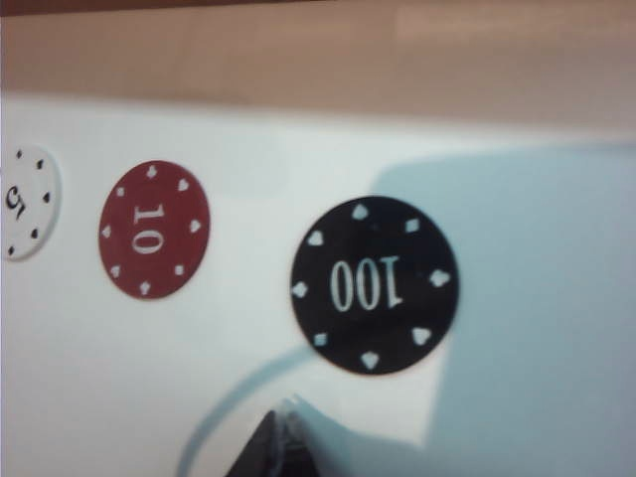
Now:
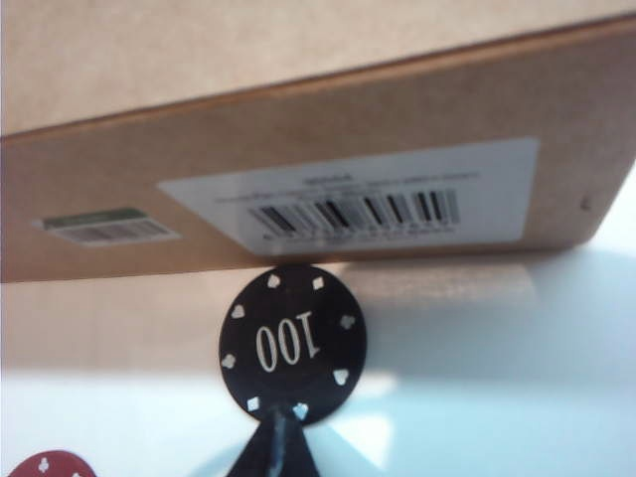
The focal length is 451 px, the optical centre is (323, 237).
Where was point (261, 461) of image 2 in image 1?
on the gripper
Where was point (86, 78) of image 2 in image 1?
out of view
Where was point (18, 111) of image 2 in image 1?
out of view
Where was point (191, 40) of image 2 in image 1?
out of view
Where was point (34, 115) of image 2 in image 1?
out of view
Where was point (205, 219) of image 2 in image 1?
out of view
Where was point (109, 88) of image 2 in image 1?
out of view
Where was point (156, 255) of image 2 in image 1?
out of view
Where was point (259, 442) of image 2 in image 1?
on the gripper
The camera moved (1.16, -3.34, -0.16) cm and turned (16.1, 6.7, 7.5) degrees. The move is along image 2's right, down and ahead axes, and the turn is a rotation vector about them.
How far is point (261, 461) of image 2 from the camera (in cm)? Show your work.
Same point in image 1: it moves with the camera, so can't triangulate
Estimated depth ≈ 8.1 cm
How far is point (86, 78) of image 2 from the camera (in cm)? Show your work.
Same point in image 1: out of view, so can't triangulate
Estimated depth ≈ 6.6 cm
